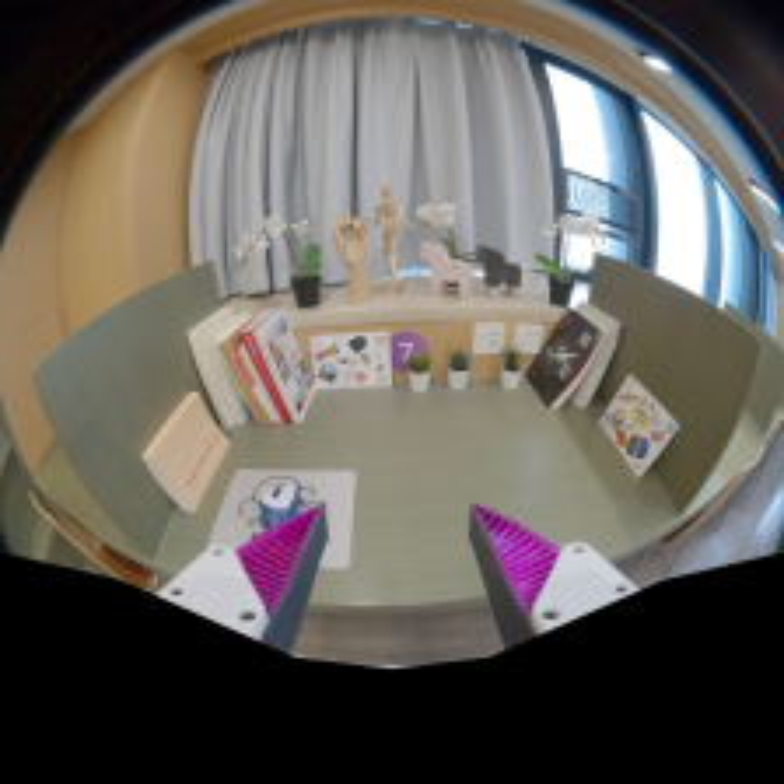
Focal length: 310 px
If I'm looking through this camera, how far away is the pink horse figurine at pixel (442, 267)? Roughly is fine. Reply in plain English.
Measured from the camera, the pink horse figurine at pixel (442, 267) is 770 mm away.

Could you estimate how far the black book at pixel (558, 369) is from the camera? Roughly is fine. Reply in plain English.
The black book at pixel (558, 369) has a depth from the camera of 710 mm.

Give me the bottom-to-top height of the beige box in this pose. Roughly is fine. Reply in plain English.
As it sits, the beige box is 141 mm tall.

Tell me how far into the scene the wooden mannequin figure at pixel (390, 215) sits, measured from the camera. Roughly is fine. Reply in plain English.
Relative to the camera, the wooden mannequin figure at pixel (390, 215) sits at a depth of 772 mm.

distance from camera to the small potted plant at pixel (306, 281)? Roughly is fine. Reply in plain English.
The small potted plant at pixel (306, 281) sits 747 mm from the camera.

